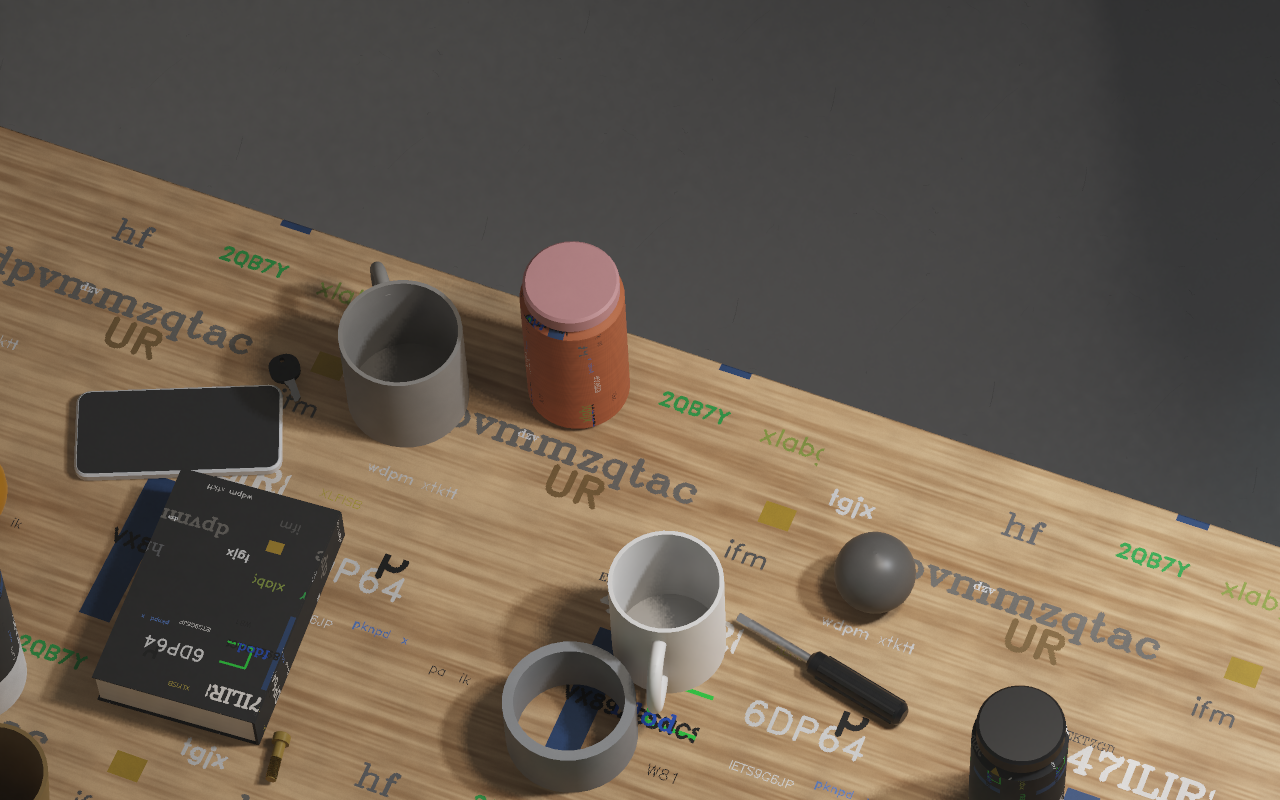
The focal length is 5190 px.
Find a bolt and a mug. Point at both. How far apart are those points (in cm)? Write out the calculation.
Bolt: pixel (277, 754), depth ≈ 354.8 cm
Mug: pixel (403, 361), depth ≈ 371.4 cm
Difference in the image plane ≈ 28.1 cm
Depth difference = 371.4 - 354.8 = 16.6 cm
Total distance = √(difference in the image plane² + depth difference²) = √(28.1² + 16.6²) = 32.6 cm
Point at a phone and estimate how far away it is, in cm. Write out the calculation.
Position in the image: (178, 432)
Opposite edges: (75, 436), (282, 429)
Span in the image = √((282 - 75)² + (436 - 429)²) = 207 px
True span ≈ 14.7 cm
Distance from the camera = focal length · true span / span in the image = 5190 · 14.7 / 207 = 368.6 cm
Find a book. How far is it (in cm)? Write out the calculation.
Position in the image: (219, 606)
Opposite edges: (171, 720), (265, 491)
Span in the image = √((265 - 171)² + (720 - 491)²) = 248 px
True span ≈ 17.7 cm
Distance from the camera = focal length · true span / span in the image = 5190 · 17.7 / 248 = 370.4 cm
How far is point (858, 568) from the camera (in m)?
3.561
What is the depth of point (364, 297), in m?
3.651
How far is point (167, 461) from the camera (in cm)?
367.2
